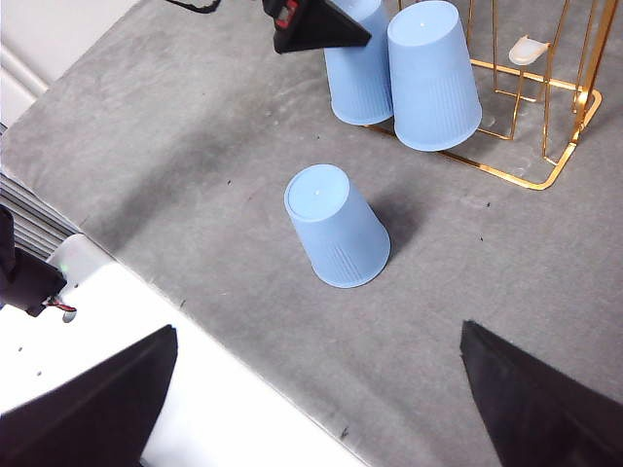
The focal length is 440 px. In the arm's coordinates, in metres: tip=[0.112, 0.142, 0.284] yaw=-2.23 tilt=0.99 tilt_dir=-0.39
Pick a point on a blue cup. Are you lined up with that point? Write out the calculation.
Blue cup: at (345, 240)
Where the gripper would land, going straight down: (446, 450)
Error right in the picture ≈ -0.050 m
Error up in the picture ≈ 0.150 m
Picture right, in the arm's axes = (cos(yaw), sin(yaw)) = (cos(-2.23), sin(-2.23)) = (-0.612, -0.790)
Picture up, in the arm's axes = (-sin(yaw), cos(yaw)) = (0.790, -0.612)
Move = error right · picture right + error up · picture up = -0.050 · (-0.612, -0.790) + 0.150 · (0.790, -0.612) = (0.149, -0.052) m
Goal = tip + move = (0.112, 0.142) + (0.149, -0.052) = (0.261, 0.090) m
Distance to move = √(0.149² + (-0.052)²) = 0.158 m
Lined up (within 0.02 m)? 0.158 ≥ 0.02, so no
